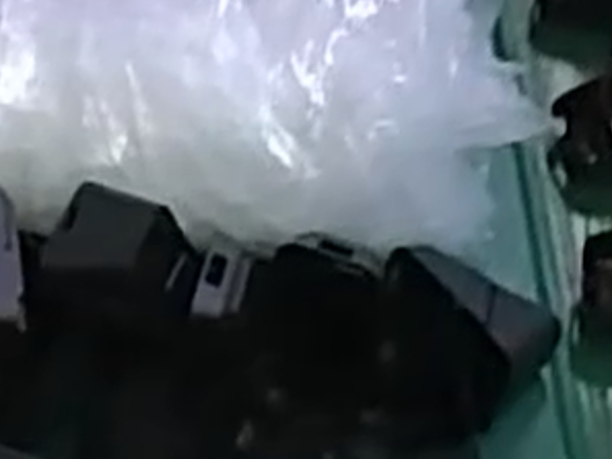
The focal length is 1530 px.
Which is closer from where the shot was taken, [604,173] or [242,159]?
[242,159]

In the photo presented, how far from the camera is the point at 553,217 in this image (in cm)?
67.5

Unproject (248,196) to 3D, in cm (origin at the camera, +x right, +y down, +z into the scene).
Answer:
(-2.2, -1.2, 57.9)

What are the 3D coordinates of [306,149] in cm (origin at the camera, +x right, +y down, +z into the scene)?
(0.0, -3.0, 57.3)

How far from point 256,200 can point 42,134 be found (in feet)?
0.276

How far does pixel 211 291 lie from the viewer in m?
0.551

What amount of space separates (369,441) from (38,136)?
16.8cm

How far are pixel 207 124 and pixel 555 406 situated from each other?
172 mm

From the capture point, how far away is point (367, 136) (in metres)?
0.571

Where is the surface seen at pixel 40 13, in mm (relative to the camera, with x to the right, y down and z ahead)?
(-101, -83, 583)

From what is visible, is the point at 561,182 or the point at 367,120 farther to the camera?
the point at 561,182

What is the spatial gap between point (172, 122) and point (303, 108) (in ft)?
0.160

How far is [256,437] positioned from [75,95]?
146 mm

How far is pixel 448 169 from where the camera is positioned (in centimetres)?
58.2

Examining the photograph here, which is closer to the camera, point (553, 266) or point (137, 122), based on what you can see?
point (137, 122)

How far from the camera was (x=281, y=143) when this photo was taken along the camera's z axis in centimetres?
57.1

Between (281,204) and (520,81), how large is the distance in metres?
0.104

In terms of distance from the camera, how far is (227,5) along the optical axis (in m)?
0.590

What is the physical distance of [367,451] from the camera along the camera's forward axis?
574 mm

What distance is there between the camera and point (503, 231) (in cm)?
65.7

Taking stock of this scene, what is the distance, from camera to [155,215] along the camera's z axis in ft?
1.795
